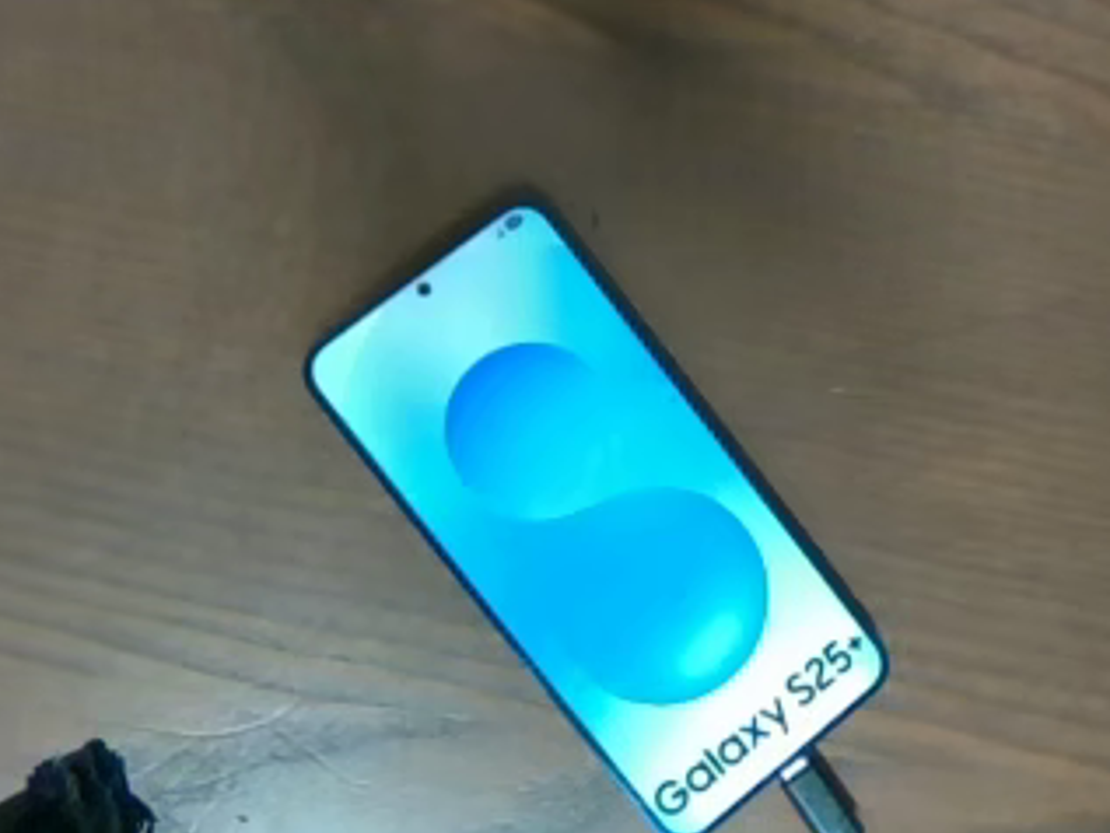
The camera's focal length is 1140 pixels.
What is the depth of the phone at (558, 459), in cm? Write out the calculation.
Physical size ≈ 15.4 cm
Endpoints: (414, 277), (792, 754)
Apparent size = sqrt((792 - 414)^2 + (754 - 277)^2) = 609 px
Distance = focal length * physical size / apparent size = 1140 * 15.4 / 609 = 28.8 cm
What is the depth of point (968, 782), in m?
0.307
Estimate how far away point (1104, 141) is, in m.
0.325
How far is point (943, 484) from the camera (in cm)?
31.1
